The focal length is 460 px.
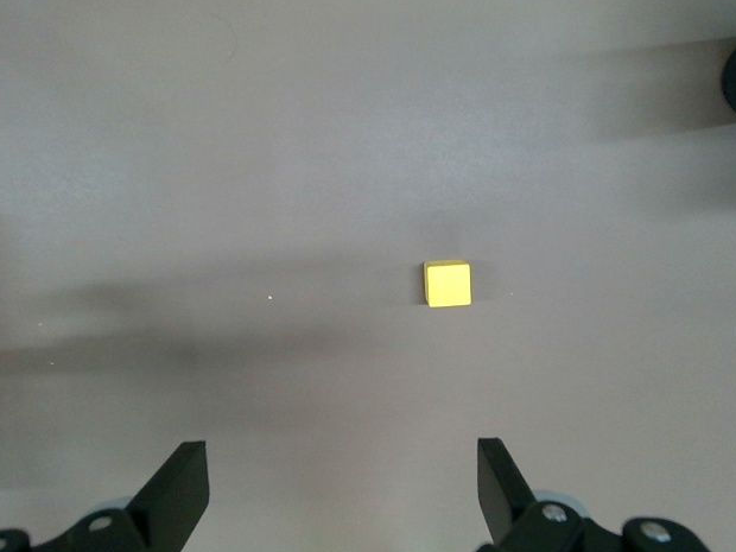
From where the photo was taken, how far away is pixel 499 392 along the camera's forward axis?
24.07 inches

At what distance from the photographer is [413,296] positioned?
1.946ft

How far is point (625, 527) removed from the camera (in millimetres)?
101

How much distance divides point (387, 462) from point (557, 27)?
1.940 feet

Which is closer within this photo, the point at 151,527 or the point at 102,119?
the point at 151,527

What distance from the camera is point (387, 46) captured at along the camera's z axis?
542mm

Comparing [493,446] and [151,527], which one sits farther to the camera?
[493,446]

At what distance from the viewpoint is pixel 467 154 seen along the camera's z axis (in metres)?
0.56

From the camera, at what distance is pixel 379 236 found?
0.58m

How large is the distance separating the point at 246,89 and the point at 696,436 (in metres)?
0.74

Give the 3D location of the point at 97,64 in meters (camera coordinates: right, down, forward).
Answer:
(-0.325, -0.255, 0.555)

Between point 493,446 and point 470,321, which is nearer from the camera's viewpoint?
point 493,446

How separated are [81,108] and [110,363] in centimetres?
32.9

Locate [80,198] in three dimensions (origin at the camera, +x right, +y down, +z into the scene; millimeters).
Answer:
(-365, -98, 583)

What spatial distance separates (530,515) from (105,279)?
24.68 inches

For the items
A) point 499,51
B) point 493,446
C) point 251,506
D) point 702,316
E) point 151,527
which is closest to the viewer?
point 151,527

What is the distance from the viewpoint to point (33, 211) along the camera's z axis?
588 mm

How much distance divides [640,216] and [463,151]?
0.24 meters

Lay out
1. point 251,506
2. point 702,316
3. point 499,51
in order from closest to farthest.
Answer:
1. point 499,51
2. point 702,316
3. point 251,506

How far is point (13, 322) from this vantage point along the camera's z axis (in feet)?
2.02

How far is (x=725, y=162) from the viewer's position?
55.1 centimetres

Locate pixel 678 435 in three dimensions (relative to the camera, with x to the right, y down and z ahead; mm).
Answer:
(424, 217, 614)

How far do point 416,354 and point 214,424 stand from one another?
295mm
